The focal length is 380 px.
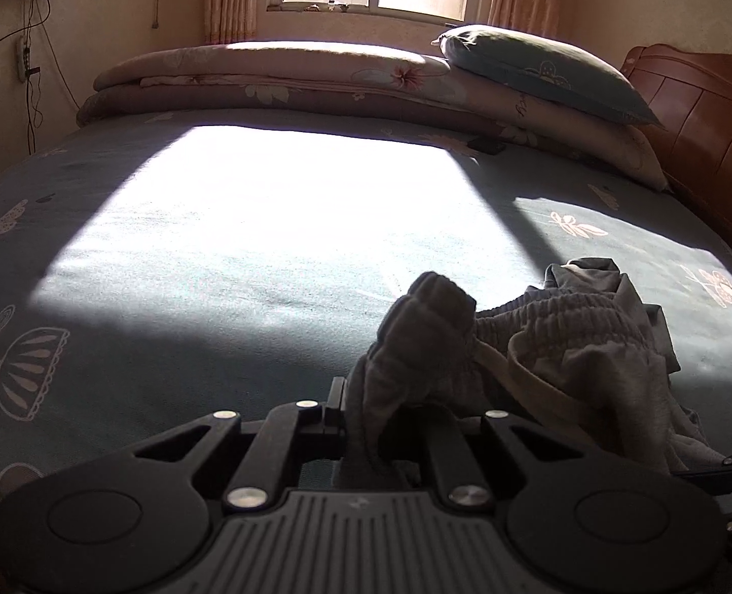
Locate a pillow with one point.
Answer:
(545,78)

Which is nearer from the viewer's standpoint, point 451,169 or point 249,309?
point 249,309

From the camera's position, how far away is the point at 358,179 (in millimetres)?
569

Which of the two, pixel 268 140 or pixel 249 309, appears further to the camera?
pixel 268 140

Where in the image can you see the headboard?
[707,123]

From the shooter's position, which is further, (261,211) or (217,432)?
(261,211)

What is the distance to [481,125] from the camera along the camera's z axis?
94.3cm

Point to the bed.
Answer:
(170,280)

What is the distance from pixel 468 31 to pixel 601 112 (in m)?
0.458

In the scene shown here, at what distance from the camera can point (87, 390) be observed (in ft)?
0.753

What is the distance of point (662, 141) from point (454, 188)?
3.825 ft

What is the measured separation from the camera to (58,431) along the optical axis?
0.197 meters

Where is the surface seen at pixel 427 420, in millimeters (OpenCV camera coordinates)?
(16, 32, 94)

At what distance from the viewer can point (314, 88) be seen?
3.015 feet

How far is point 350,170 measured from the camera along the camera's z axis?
23.39 inches

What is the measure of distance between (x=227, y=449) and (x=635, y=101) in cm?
127.1

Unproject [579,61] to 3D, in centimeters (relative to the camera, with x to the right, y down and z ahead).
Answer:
(62.6, -68.6, 81.0)

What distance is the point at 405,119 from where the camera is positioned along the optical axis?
0.947 meters

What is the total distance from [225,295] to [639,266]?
1.951ft

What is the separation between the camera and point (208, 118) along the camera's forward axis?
83.7 cm
